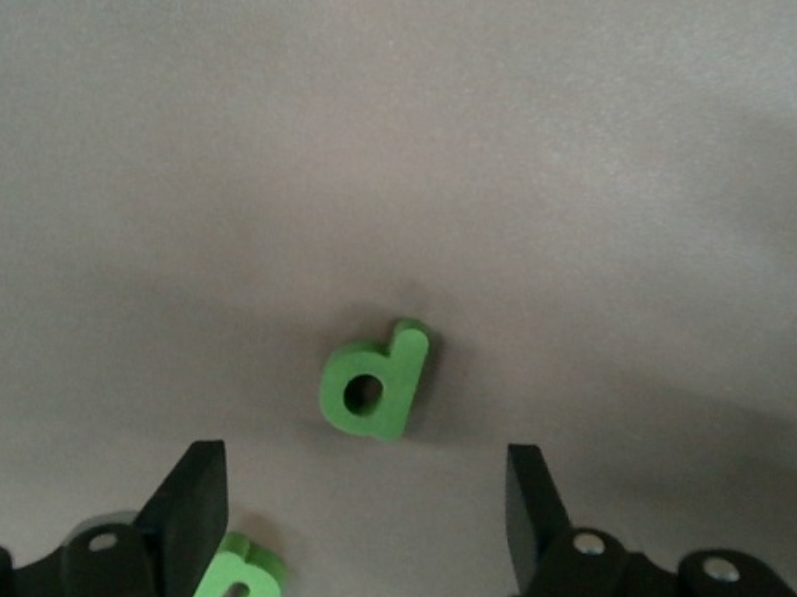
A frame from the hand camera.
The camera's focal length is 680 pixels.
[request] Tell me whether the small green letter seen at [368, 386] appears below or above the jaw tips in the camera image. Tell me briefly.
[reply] In the camera image, the small green letter seen at [368, 386] is above the jaw tips.
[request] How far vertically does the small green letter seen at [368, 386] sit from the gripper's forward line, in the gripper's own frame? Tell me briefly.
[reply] About 0.022m up.
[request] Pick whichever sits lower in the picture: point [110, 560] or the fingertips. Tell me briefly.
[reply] Point [110, 560] is lower in the picture.
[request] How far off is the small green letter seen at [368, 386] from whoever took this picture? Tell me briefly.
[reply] 0.180m, roughly.
